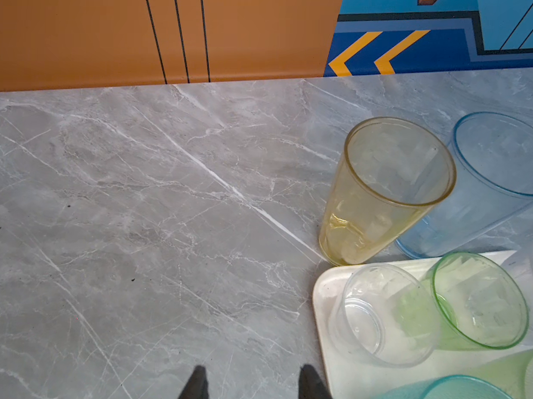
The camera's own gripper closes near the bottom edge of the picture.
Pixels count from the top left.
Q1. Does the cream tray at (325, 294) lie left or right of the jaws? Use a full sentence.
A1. Horizontally, the cream tray at (325, 294) is offset from the gripper to the right.

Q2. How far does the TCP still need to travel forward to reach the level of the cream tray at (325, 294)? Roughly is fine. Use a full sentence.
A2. To be level with the cream tray at (325, 294), the gripper must still advance 18 centimeters.

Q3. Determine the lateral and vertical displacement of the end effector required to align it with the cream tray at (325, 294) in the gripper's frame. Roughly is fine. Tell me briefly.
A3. Move the gripper 8 centimeters right and 12 centimeters down.

